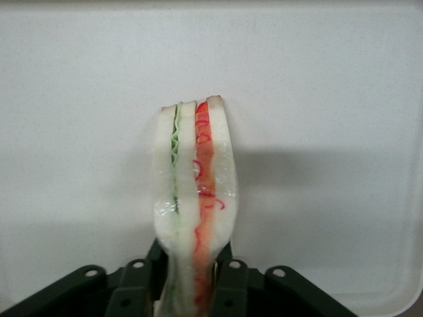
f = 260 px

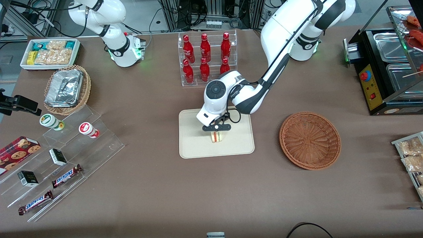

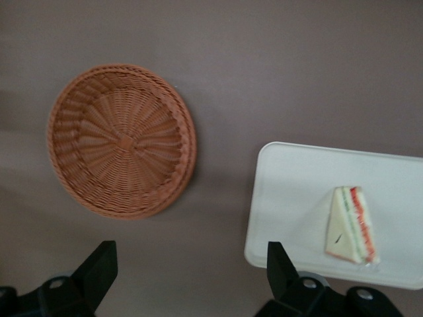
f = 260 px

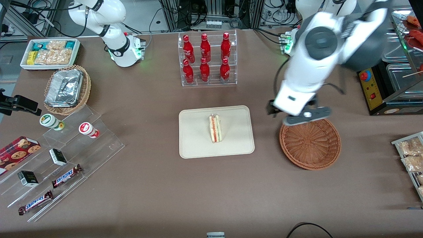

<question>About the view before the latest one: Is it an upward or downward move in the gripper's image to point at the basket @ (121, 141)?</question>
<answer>In the camera picture, the jaws need to travel toward the basket @ (121, 141) by going up.</answer>
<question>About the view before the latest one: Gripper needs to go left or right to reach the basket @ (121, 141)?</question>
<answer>To grasp the basket @ (121, 141), the jaws have to slide left.</answer>
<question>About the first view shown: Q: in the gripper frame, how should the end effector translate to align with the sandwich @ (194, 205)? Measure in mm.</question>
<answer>Getting the TCP in line with the sandwich @ (194, 205) takes 2 millimetres right and 33 millimetres up.</answer>
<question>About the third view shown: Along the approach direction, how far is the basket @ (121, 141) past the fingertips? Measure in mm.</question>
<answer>In the gripper's forward direction, the gap from the tips to the basket @ (121, 141) measures 370 millimetres.</answer>
